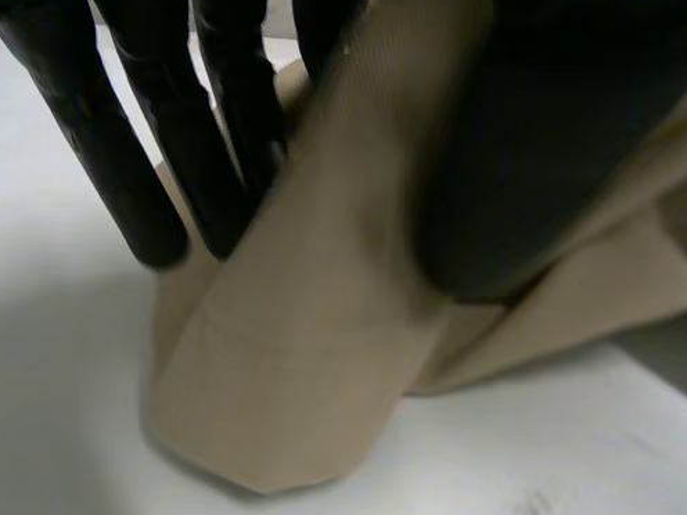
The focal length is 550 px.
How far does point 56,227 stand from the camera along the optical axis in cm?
19.0

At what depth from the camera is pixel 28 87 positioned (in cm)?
32.4

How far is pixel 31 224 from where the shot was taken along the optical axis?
0.187 m

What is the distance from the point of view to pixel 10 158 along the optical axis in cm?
22.9

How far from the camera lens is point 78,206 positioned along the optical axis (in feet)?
0.675

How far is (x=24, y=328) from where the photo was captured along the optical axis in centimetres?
14.8

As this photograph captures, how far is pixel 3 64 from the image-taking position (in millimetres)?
365
